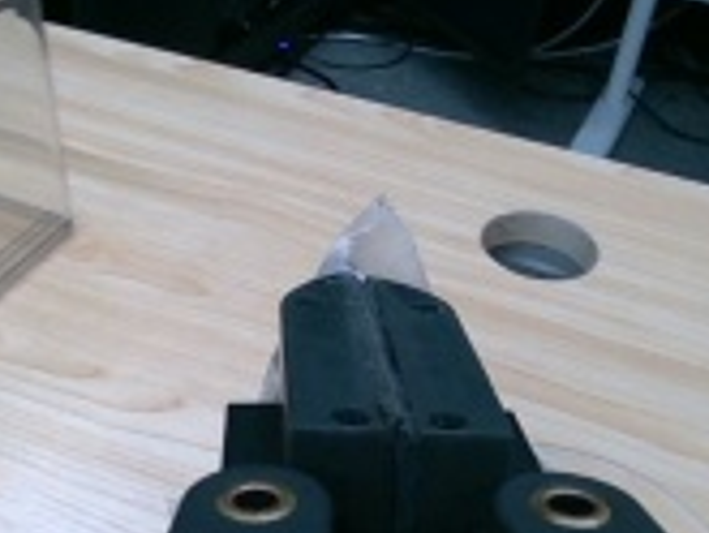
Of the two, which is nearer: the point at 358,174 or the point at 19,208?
the point at 19,208

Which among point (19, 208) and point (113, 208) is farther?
point (113, 208)

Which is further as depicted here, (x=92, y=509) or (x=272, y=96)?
(x=272, y=96)

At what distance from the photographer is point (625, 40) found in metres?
1.761

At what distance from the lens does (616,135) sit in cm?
179.4

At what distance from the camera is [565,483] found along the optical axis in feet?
0.254

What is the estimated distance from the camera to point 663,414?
33.6cm

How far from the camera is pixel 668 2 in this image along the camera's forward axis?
1796 millimetres

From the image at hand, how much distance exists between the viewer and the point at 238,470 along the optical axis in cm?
7.7

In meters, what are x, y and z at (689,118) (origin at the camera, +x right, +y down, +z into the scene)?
(0.651, -0.287, 1.908)

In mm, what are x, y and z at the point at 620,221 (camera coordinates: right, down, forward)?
(118, -20, 432)

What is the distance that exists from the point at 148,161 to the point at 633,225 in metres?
0.225

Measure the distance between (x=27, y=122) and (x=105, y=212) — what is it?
0.069 meters

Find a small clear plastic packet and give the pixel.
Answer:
[371,242]

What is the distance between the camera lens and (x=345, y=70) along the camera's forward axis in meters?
1.961

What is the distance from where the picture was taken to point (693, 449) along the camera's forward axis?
0.324 meters

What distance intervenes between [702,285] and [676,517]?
0.129 metres

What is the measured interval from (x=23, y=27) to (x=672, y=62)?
1969 millimetres
